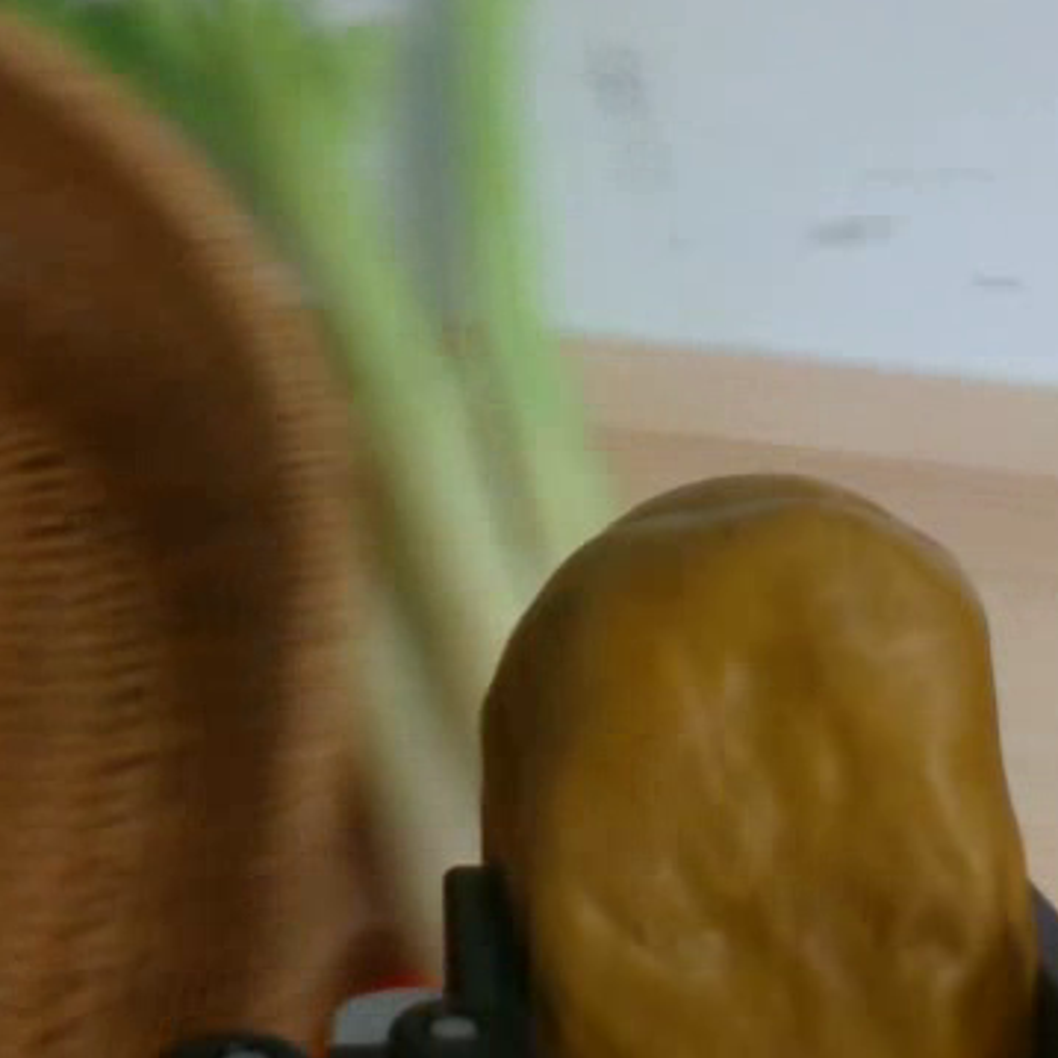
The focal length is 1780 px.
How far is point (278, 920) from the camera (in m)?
0.281
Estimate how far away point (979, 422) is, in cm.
39.4
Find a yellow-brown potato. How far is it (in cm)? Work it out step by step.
Position in the image: (758, 847)
Edge pixels: (484, 856), (1024, 856)
Apparent size = 1024 - 484 = 540 px
Real size: about 4.7 cm
Depth = focal length * real size / apparent size = 1780 * 4.7 / 540 = 15.5 cm
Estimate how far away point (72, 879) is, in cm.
34.3
